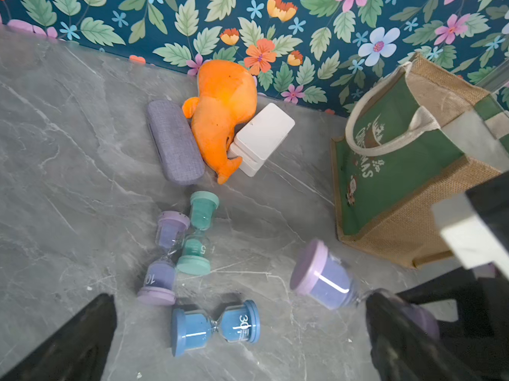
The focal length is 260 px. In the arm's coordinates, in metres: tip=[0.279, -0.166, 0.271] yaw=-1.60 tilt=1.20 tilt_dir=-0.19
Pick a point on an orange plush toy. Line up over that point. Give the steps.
Orange plush toy: pixel (222, 108)
Going straight down, the gripper lands at: (155, 360)
Offset right in the image ≈ 0.031 m
Offset up in the image ≈ 0.325 m
Image right, in the arm's axes = (cos(yaw), sin(yaw)) = (cos(-1.60), sin(-1.60)) = (-0.029, -1.000)
Image up, in the arm's axes = (-sin(yaw), cos(yaw)) = (1.000, -0.029)
Move = offset right * image right + offset up * image up = 0.031 * (-0.029, -1.000) + 0.325 * (1.000, -0.029) = (0.324, -0.040) m
Goal = tip + move = (0.279, -0.166) + (0.324, -0.040) = (0.603, -0.206) m
Distance to move = sqrt(0.324^2 + (-0.040)^2) = 0.326 m
Lined up before moving (within 0.02 m)? 0.326 >= 0.02, so no
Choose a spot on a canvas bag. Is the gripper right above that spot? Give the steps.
Canvas bag: pixel (433, 138)
Going straight down, the gripper lands at: (155, 360)
Offset right in the image ≈ 0.279 m
Offset up in the image ≈ 0.214 m
Image right, in the arm's axes = (cos(yaw), sin(yaw)) = (cos(-1.60), sin(-1.60)) = (-0.029, -1.000)
Image up, in the arm's axes = (-sin(yaw), cos(yaw)) = (1.000, -0.029)
Move = offset right * image right + offset up * image up = 0.279 * (-0.029, -1.000) + 0.214 * (1.000, -0.029) = (0.206, -0.285) m
Goal = tip + move = (0.279, -0.166) + (0.206, -0.285) = (0.485, -0.451) m
Distance to move = sqrt(0.206^2 + (-0.285)^2) = 0.352 m
Lined up (within 0.02 m)? 0.352 >= 0.02, so no
